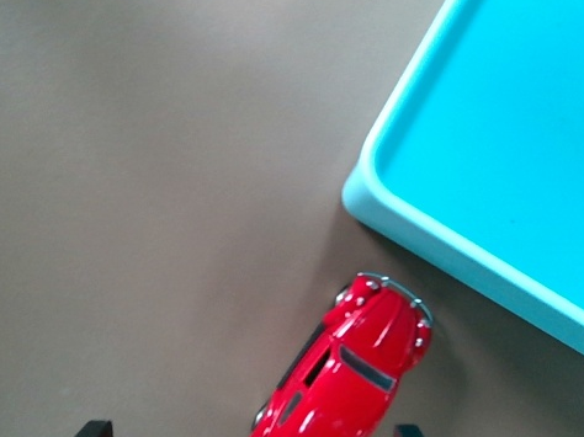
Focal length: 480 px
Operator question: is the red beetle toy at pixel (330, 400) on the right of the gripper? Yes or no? yes
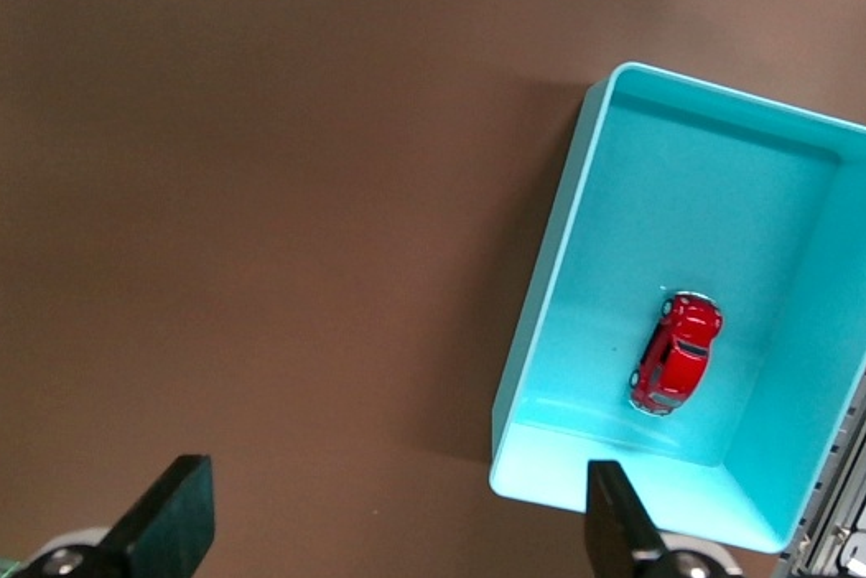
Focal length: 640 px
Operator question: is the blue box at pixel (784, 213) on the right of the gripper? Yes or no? yes
